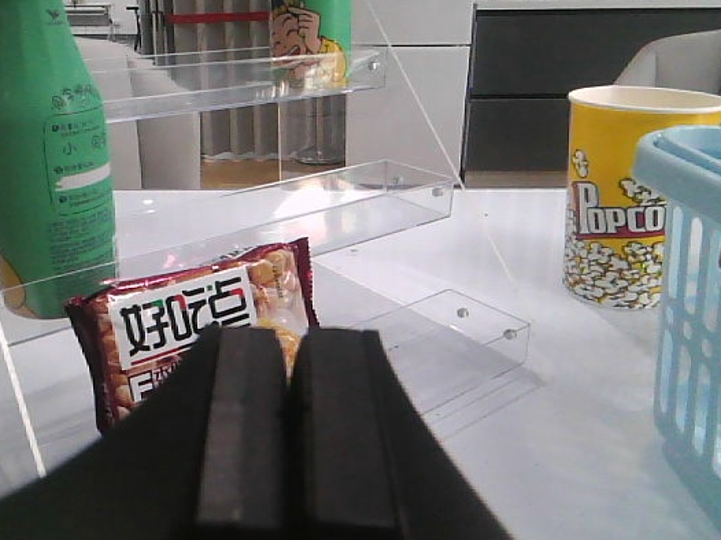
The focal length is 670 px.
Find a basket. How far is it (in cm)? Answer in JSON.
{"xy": [681, 161], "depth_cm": 32.8}
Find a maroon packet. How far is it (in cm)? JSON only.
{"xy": [136, 325], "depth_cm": 33.5}
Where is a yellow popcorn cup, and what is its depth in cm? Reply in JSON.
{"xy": [614, 222], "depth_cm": 56.2}
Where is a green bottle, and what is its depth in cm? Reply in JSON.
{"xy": [39, 113], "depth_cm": 33.1}
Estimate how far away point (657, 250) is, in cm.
56.3
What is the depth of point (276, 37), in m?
0.52
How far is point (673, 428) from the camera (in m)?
0.39
